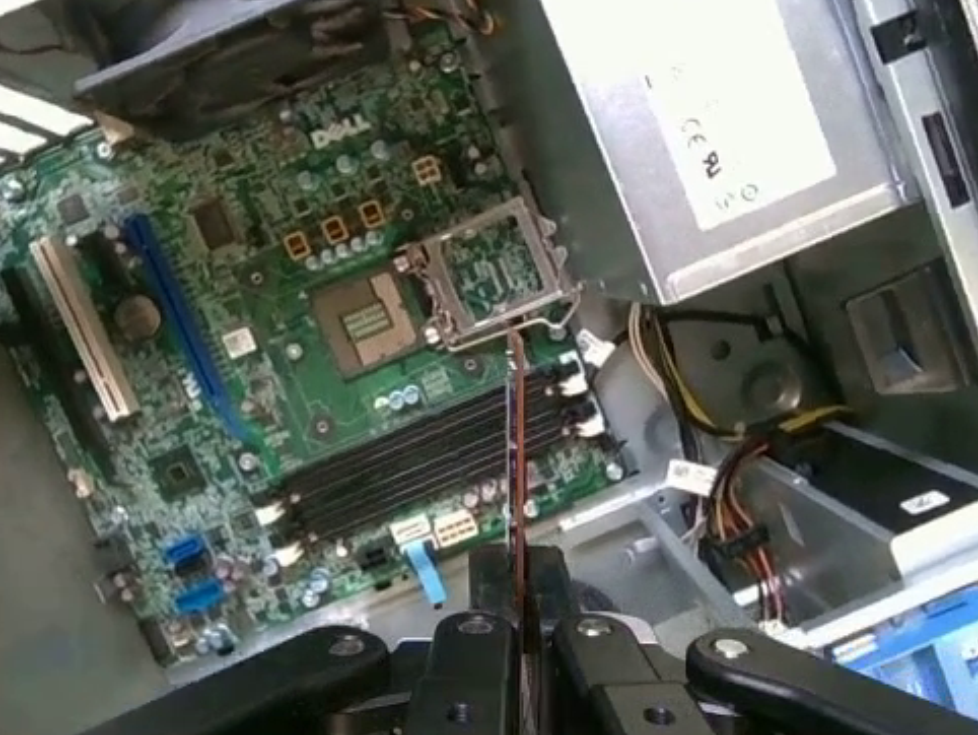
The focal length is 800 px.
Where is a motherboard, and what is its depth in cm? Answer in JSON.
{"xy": [252, 321], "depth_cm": 36.9}
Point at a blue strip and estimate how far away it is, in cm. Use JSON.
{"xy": [414, 551], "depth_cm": 36.3}
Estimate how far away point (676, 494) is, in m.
0.39
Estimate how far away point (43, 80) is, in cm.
27.5
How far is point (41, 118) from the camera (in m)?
0.33
